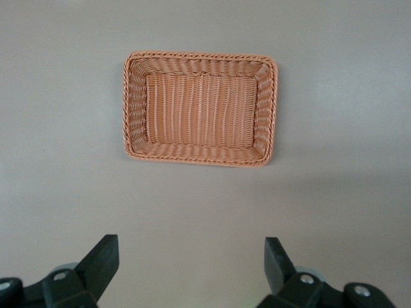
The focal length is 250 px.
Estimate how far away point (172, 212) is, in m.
0.655
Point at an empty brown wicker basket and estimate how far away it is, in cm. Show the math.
Pixel: (131, 106)
Endpoints: (122, 105), (275, 111)
Span in pixels = √((275 - 122)² + (111 - 105)²) = 153 px
True span ≈ 34.5 cm
Depth = focal length · true span / span in pixels = 250 · 34.5 / 153 = 56.4 cm
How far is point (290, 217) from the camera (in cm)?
63.2
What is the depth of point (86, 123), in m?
0.643
